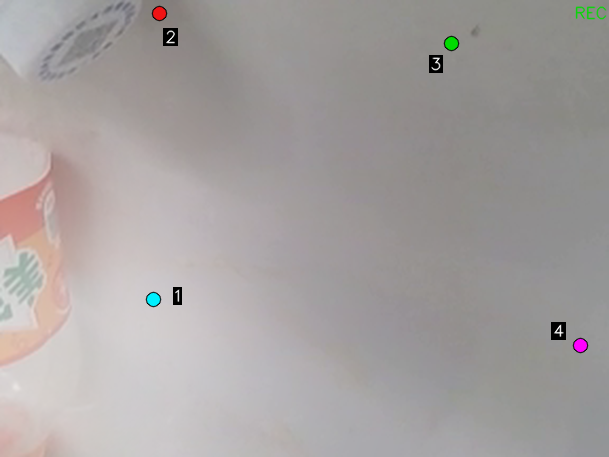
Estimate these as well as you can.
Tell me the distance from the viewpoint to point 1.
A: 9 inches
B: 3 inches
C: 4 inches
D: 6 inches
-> A
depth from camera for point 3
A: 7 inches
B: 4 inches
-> A
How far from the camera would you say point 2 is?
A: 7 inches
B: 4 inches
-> A
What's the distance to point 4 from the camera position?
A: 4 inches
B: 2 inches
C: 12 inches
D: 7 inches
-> D
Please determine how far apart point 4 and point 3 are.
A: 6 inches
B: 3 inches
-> B
